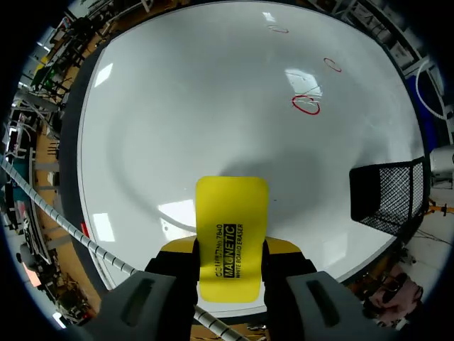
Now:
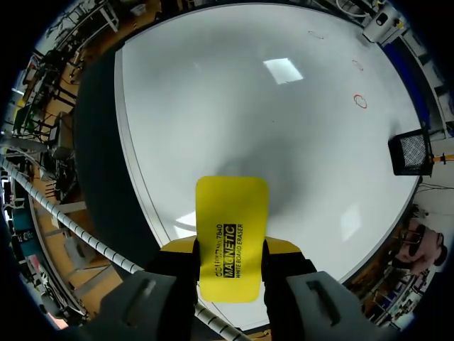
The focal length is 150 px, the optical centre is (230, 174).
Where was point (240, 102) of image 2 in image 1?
[137, 105]
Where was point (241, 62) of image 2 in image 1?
[157, 67]
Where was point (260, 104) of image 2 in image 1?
[149, 106]
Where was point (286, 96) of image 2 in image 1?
[175, 97]
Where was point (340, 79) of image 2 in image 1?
[278, 75]
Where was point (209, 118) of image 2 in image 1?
[116, 117]
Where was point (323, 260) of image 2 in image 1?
hidden
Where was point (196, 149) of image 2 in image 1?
[104, 140]
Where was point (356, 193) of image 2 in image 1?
hidden
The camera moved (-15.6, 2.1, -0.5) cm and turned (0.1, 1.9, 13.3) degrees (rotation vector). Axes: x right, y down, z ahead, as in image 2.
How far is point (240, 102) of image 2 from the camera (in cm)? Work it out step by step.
Same point in image 1: (137, 105)
Lens distortion: too large to triangulate
Estimated depth ≈ 15.4 cm
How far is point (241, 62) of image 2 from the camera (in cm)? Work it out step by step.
Same point in image 1: (157, 67)
Lens distortion: too large to triangulate
Estimated depth ≈ 15.6 cm
